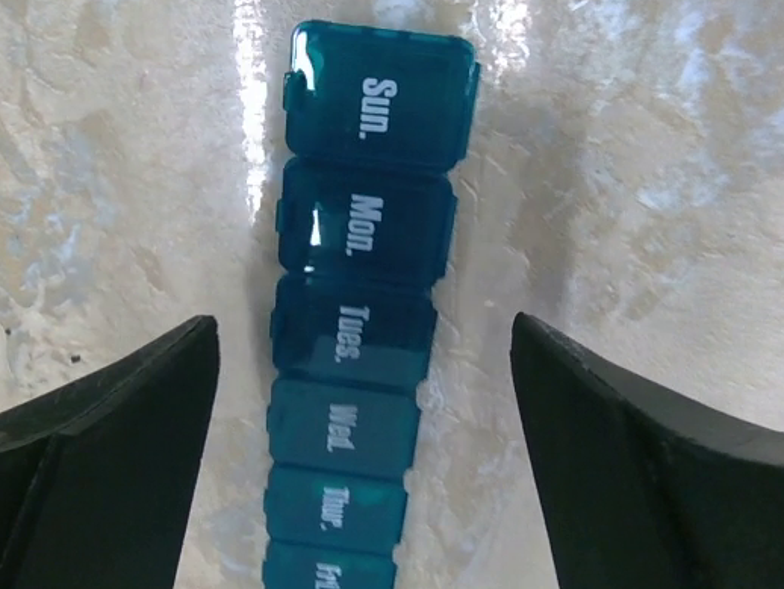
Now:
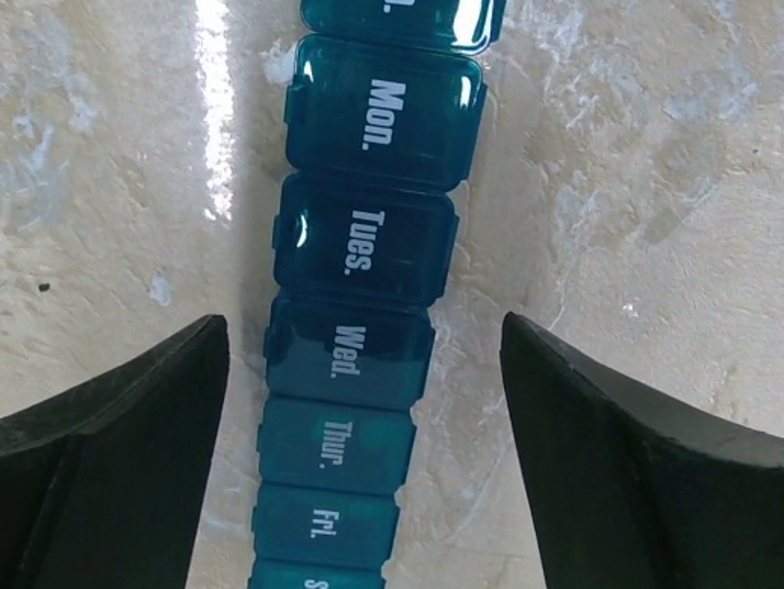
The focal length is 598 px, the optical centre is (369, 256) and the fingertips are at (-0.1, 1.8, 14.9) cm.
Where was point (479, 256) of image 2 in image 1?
[467, 333]
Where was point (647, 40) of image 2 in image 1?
[618, 137]
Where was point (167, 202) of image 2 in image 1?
[180, 286]
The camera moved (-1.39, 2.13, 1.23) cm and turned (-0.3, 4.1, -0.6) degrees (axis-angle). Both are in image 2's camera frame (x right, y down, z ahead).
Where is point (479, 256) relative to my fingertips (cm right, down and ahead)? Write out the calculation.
In image 1: (467, 333)
Lens distortion: small
Corrected for the turn = (467, 333) rotated by (0.3, -4.1, 0.6) degrees = (423, 330)
Shift in y = 330 - 256 = 74 px
Pixels from centre = 330 - 256 = 74 px
Depth = (focal length * move down - pixels from centre * move ahead) / shift = (598 * 2.13 - 74 * 1.23) / 74 = (1273.74 - 91.02) / 74 = 1182.72 / 74 = 16.0 cm
Right of the camera = (x - centre x) * depth / focal length = (479 - 369) * 16.0 / 598 = 2.9 cm
Down from the camera = (y - centre y) * depth / focal length = (256 - 256) * 16.0 / 598 = 0.0 cm
From the fingertips = (right, down, depth) - fingertips = (2.9, 0.0, 16.0) - (-0.1, 1.8, 14.9) = (3.0, -1.8, 1.1) cm
Is that point where the fingertips would close? no
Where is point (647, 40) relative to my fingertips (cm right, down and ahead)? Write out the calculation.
In image 1: (618, 137)
Lens distortion: small
Corrected for the turn = (618, 137) rotated by (0.3, -4.1, 0.6) degrees = (571, 139)
Shift in y = 139 - 40 = 99 px
Pixels from centre = 139 - 256 = -117 px
Depth = (focal length * move down - pixels from centre * move ahead) / shift = (598 * 2.13 - (-117) * 1.23) / 99 = (1273.74 - (-143.91)) / 99 = 1417.65 / 99 = 14.3 cm
Right of the camera = (x - centre x) * depth / focal length = (647 - 369) * 14.3 / 598 = 6.6 cm
Down from the camera = (y - centre y) * depth / focal length = (40 - 256) * 14.3 / 598 = -5.2 cm
From the fingertips = (right, down, depth) - fingertips = (6.6, -5.2, 14.3) - (-0.1, 1.8, 14.9) = (6.7, -7.0, -0.6) cm
Is that point where the fingertips would close? no
